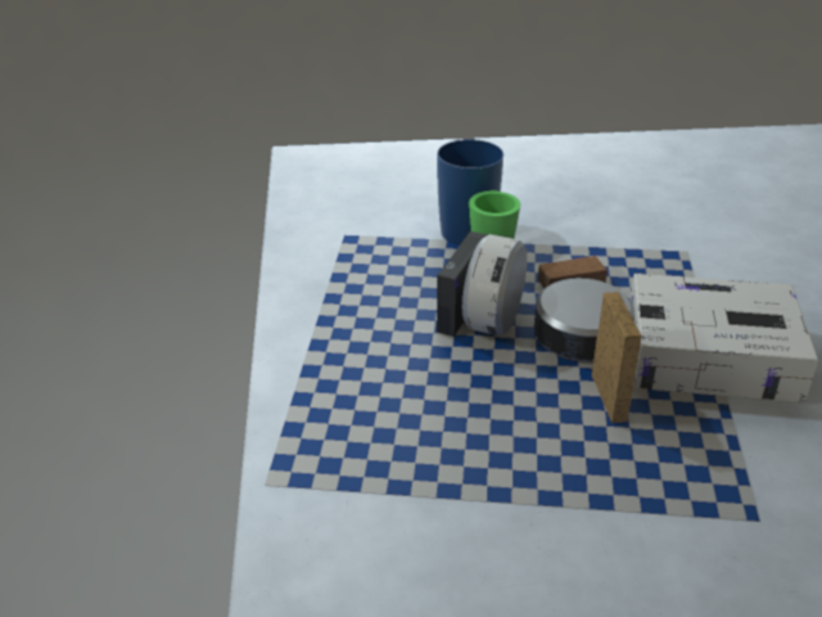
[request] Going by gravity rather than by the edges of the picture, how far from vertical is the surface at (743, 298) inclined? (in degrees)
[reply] 90°.
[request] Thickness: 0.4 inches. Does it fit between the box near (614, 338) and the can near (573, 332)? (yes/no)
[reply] Yes.
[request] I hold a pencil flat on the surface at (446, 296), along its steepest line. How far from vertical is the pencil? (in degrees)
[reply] 0°.
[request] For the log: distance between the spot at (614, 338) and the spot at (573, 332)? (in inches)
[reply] 2.8 inches.
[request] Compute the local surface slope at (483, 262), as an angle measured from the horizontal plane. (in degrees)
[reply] 33°.
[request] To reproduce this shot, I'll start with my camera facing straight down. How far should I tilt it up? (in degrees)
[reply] 55°.
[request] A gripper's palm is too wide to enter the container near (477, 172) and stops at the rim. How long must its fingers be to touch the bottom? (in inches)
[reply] 3.5 inches.
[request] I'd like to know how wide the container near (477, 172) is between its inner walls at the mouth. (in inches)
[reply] 2.5 inches.
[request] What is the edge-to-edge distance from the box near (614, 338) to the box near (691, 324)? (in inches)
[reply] 0.7 inches.
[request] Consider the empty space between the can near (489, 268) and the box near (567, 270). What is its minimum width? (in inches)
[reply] 1.3 inches.
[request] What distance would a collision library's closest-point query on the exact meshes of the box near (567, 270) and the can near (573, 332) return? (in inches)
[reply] 0.9 inches.
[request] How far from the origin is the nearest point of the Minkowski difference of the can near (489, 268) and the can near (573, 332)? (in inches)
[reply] 0.7 inches.
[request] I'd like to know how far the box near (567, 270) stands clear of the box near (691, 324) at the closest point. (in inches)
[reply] 1.9 inches.
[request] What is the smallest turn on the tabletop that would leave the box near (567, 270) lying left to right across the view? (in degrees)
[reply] 15°.
